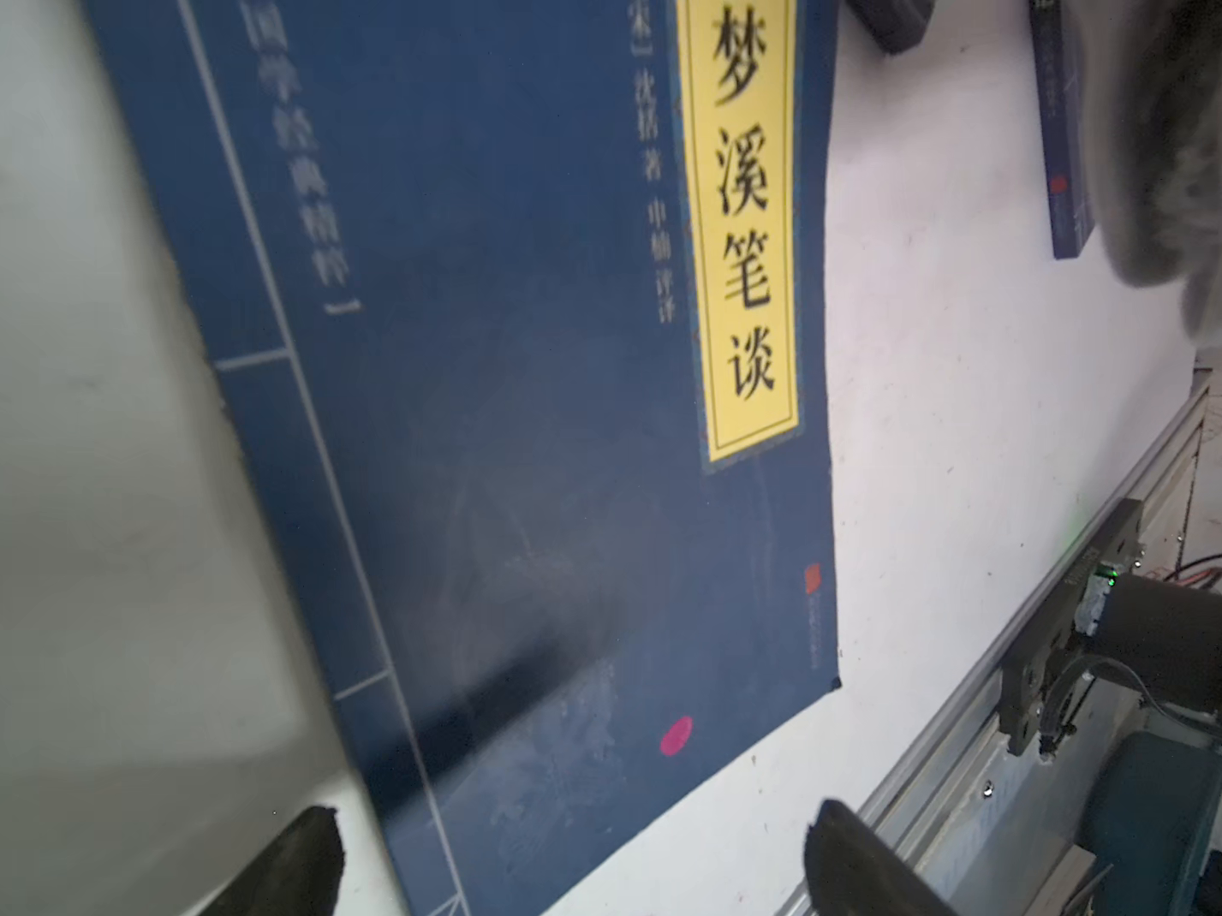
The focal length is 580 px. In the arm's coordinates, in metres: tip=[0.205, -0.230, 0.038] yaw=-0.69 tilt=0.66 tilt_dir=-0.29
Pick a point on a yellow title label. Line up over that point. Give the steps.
Yellow title label: pixel (738, 40)
Spot straight below the gripper: (487, 730)
Error right in the image: about 0.058 m
Error up in the image: about 0.132 m
Image right, in the arm's axes = (cos(yaw), sin(yaw)) = (cos(-0.69), sin(-0.69)) = (0.771, -0.637)
Image up, in the arm's axes = (-sin(yaw), cos(yaw)) = (0.637, 0.771)
Move = error right * image right + error up * image up = 0.058 * (0.771, -0.637) + 0.132 * (0.637, 0.771) = (0.129, 0.065) m
New position = tip + move = (0.205, -0.230) + (0.129, 0.065) = (0.334, -0.165) m
Length of the move = sqrt(0.129^2 + 0.065^2) = 0.144 m
Lined up already (within 0.02 m)? 0.144 >= 0.02, so no
